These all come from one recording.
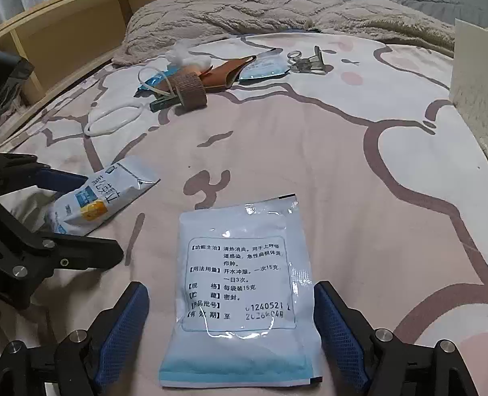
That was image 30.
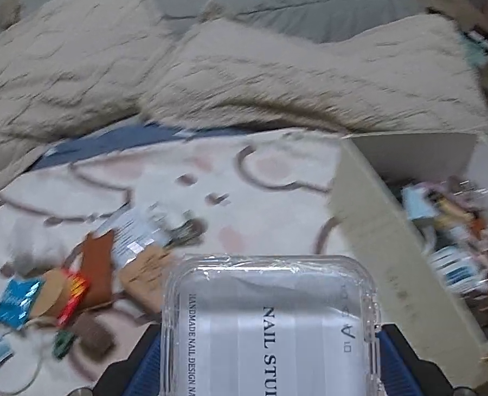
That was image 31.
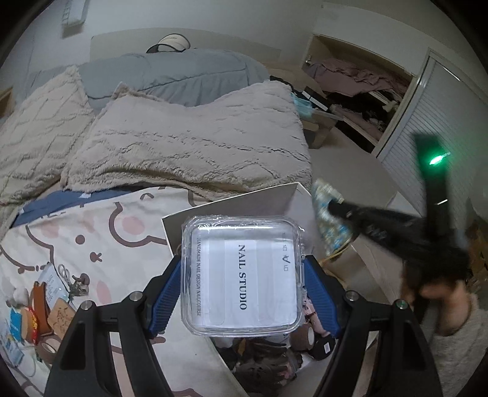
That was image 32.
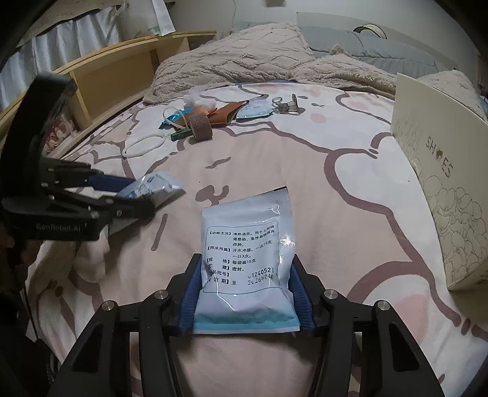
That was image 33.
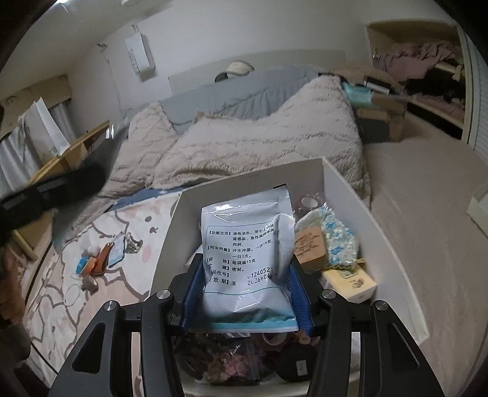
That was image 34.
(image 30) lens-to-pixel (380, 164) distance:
14.8 cm.
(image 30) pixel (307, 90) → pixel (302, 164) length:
13.0 cm.
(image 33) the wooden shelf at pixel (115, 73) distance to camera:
60.4 cm.
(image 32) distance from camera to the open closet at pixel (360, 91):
78.6 cm.
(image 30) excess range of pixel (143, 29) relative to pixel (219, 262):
35.3 cm.
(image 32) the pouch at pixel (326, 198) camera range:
21.5 cm.
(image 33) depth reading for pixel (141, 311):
6.1 cm.
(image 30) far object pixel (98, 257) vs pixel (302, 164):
Pixel (302, 164).
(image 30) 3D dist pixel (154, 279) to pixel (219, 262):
3.6 cm.
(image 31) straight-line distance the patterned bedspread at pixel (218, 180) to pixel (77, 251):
21.8 cm.
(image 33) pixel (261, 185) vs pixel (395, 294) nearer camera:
Pixel (395, 294).
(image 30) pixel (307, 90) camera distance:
24.2 cm.
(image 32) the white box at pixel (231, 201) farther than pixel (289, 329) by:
20.4 cm.
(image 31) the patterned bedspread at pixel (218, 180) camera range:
47.3 cm.
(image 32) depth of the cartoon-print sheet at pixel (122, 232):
30.9 cm.
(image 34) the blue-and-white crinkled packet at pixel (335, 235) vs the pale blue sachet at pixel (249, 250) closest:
The pale blue sachet.
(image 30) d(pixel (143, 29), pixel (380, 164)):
59.9 cm.
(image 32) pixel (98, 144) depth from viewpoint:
34.9 cm.
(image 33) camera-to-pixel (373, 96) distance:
29.9 cm.
